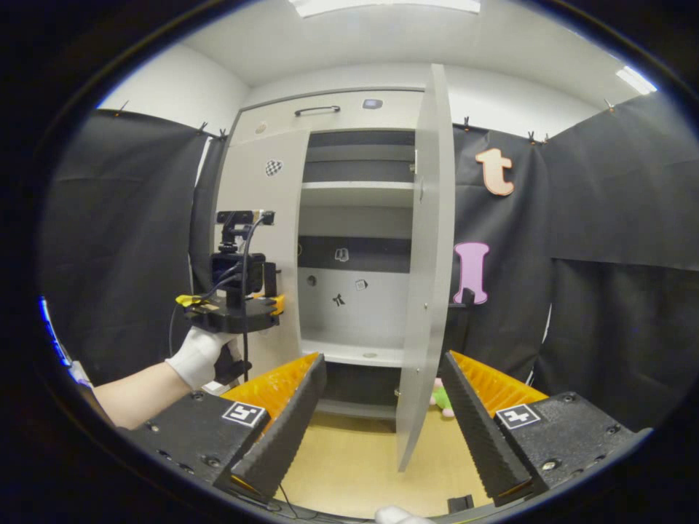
Can you tell how far pixel x=464, y=405 is from the camera? Measure in centimeters. Format: JSON
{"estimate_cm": 8.6}

i need the depth for pixel x=330, y=437
Measure in centimeters. Format: JSON
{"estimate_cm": 55.1}

For this image, determine the depth of pixel x=544, y=314. Measure in centimeters. Format: JSON
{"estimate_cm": 86.7}

How far is pixel x=520, y=176 to pixel x=304, y=212? Measure in centimeters. Format: JSON
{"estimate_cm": 107.4}

Estimate how far from the lens pixel x=456, y=219 is. Measure in centimeters. Format: JSON
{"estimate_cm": 94.7}

Next, the distance between pixel x=330, y=437 and pixel x=538, y=270. Measure in centimeters. Format: JSON
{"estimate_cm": 123.0}

Give the depth of pixel x=304, y=212 relative to the camera. Measure in centimeters. Format: JSON
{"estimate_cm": 83.1}

